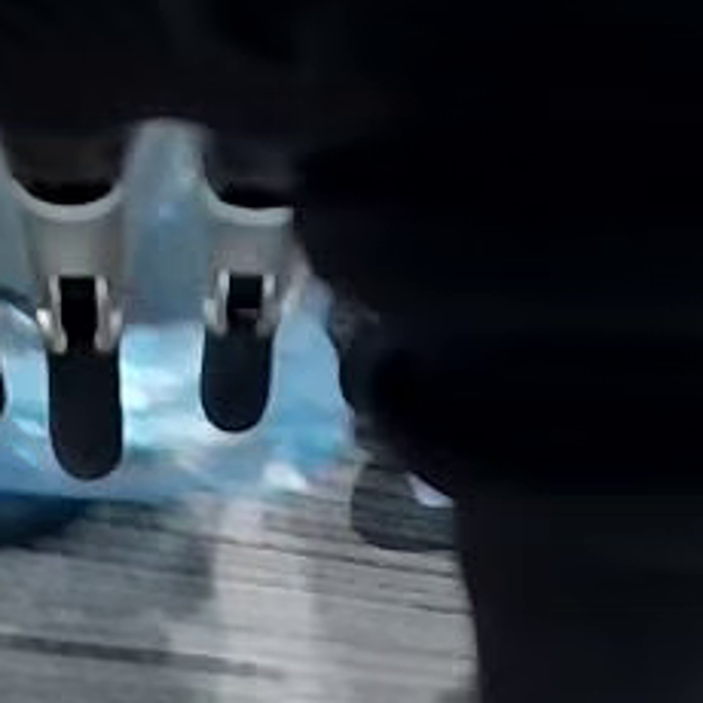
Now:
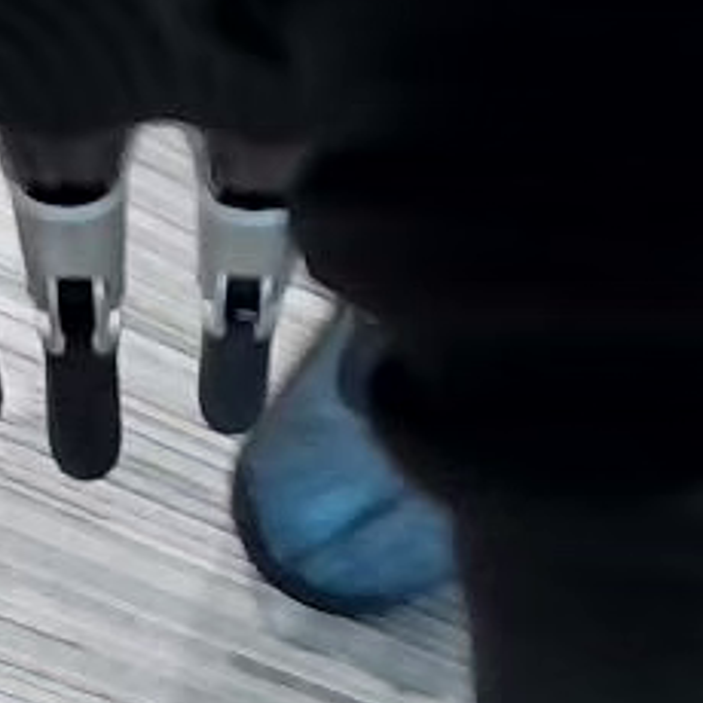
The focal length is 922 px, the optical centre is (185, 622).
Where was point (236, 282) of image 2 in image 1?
on the gripper
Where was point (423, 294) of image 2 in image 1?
on the gripper
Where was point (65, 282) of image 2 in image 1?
on the gripper
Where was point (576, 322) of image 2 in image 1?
on the gripper
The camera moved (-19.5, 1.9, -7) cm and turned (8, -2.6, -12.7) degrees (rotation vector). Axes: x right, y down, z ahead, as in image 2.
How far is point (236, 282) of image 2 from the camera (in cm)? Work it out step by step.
Match in image 1: it moves with the camera, so can't triangulate
Depth by eye ≈ 14.9 cm
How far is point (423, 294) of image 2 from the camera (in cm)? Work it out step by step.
Match in image 1: it moves with the camera, so can't triangulate
Depth by eye ≈ 5.5 cm
